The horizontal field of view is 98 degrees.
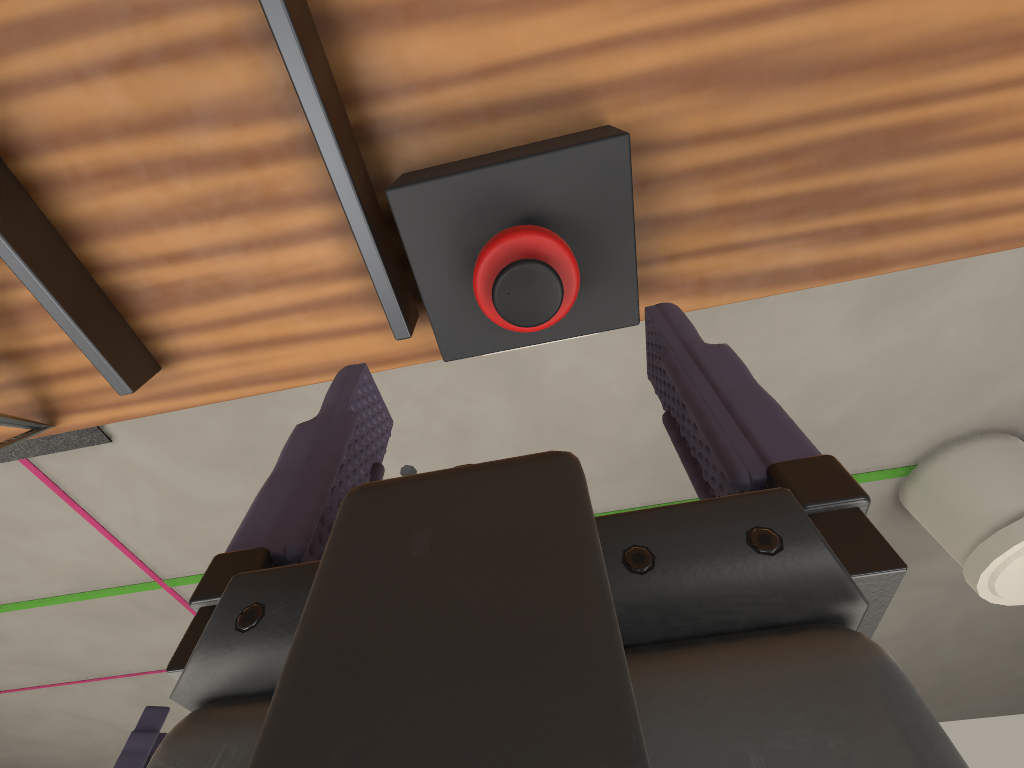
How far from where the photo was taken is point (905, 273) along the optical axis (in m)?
1.164

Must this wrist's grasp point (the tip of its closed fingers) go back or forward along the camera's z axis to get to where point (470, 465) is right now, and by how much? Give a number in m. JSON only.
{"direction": "back", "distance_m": 0.101}

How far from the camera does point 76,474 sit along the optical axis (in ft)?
4.927

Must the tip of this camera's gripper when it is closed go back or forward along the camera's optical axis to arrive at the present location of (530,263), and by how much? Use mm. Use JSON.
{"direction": "forward", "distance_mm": 54}

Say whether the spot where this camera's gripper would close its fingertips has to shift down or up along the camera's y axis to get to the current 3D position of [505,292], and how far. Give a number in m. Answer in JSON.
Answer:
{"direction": "up", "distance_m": 0.039}

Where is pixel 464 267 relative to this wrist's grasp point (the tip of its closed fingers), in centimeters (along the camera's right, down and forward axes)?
(-2.7, -6.2, 10.3)

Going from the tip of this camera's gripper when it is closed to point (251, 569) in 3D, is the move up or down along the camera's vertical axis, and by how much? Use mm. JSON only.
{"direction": "down", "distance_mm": 42}

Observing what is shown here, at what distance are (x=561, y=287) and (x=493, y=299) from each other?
3.4 centimetres

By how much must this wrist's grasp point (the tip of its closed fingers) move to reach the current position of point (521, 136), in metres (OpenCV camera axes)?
(0.007, -0.142, 0.110)

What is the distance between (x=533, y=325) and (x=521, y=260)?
3.4 cm

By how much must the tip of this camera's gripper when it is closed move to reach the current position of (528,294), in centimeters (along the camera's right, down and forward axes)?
(0.9, -3.8, 6.2)

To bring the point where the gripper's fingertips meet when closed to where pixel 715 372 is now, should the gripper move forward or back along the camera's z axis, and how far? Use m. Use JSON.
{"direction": "back", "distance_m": 0.048}

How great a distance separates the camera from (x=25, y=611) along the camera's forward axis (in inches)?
76.70

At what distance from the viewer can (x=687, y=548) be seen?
2.56 inches

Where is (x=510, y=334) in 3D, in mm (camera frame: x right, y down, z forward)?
(-1, -32, 286)

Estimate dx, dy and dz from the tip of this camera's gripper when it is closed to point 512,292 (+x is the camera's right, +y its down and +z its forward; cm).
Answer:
(0.1, -3.9, 6.1)

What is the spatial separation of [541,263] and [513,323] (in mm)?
34

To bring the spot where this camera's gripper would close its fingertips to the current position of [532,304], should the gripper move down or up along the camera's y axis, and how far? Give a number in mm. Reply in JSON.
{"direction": "up", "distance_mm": 34}

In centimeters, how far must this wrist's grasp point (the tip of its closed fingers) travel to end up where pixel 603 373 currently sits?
119.2

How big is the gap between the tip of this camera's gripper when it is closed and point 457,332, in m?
0.133
